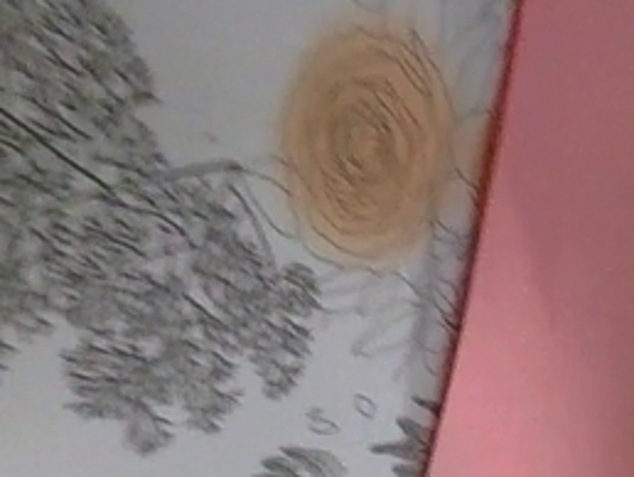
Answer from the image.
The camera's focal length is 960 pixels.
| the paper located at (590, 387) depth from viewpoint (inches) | 8.8 |
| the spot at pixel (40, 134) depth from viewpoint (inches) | 5.2 |
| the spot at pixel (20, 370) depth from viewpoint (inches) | 5.2 |
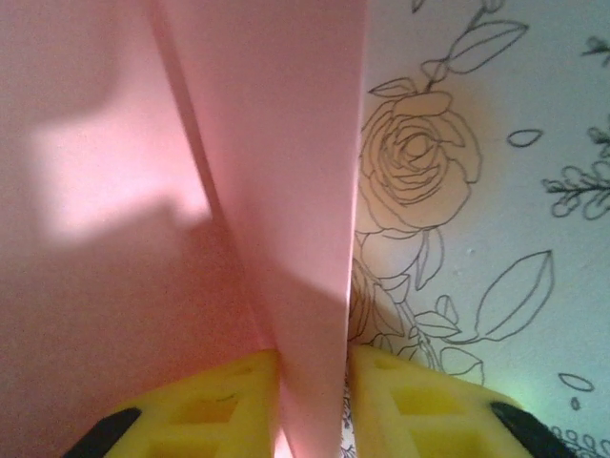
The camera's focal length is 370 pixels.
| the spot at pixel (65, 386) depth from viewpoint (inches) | 3.1 |
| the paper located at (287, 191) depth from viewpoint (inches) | 3.1 |
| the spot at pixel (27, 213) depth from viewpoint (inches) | 2.9 |
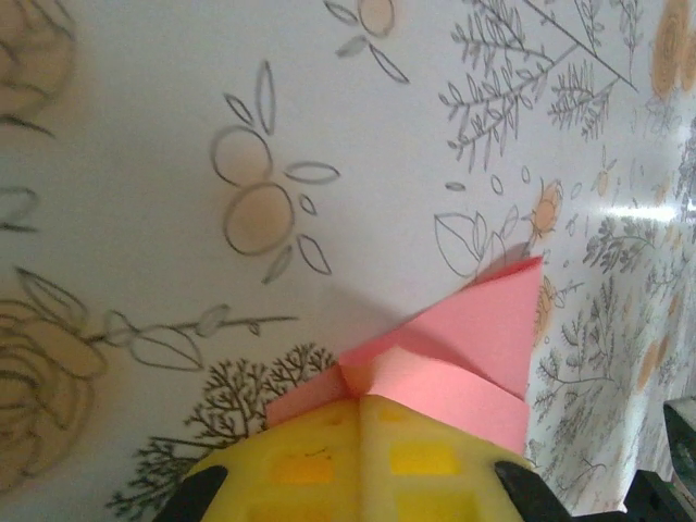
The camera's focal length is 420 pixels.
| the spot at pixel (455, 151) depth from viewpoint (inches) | 3.9 |
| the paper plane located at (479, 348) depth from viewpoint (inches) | 4.9 |
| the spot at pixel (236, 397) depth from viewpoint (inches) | 2.9 |
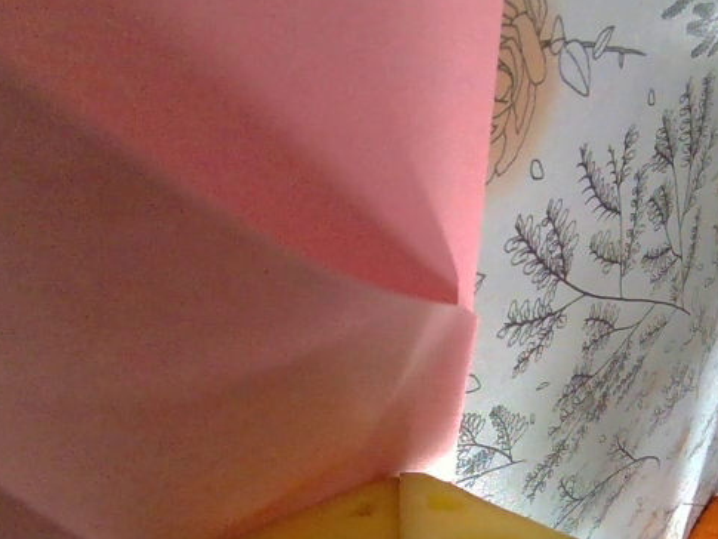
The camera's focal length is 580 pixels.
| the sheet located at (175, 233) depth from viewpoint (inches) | 2.1 |
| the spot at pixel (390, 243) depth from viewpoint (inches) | 2.8 |
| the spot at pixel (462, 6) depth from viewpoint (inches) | 2.6 |
